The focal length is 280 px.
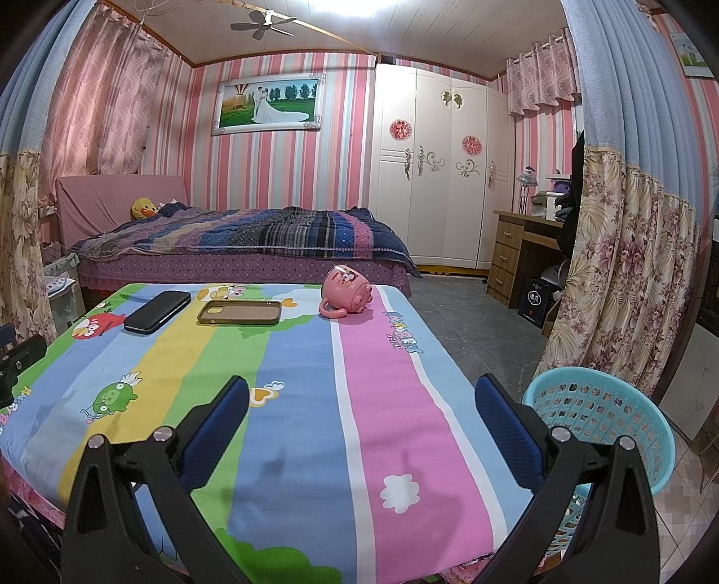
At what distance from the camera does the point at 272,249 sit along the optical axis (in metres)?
1.19

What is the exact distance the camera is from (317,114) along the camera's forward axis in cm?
267.6

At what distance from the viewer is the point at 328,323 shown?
462 mm

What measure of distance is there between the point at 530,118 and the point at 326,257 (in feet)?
8.88

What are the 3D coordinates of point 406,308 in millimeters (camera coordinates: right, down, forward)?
(92, 27, 546)

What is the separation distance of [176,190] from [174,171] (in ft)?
1.03

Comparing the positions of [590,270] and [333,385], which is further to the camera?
[590,270]

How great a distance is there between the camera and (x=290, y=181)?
2928 mm

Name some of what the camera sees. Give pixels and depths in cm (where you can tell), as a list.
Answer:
- turquoise perforated basket [602,418]
- brownish phone case [239,312]: 46.1 cm
- colourful cartoon cloth [297,360]: 35.4 cm
- black case [157,311]: 40.9 cm

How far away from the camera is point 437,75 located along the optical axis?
6.928 ft

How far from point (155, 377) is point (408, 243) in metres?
2.57

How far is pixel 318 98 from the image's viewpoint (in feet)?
8.53

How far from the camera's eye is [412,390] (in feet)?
1.01

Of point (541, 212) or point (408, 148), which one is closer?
point (541, 212)

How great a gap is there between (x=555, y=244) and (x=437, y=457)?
5.760ft

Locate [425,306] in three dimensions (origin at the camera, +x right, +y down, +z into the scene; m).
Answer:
(0.454, 0.082, 1.899)

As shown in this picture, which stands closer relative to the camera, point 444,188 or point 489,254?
point 444,188

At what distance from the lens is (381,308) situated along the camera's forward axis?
52.7 centimetres
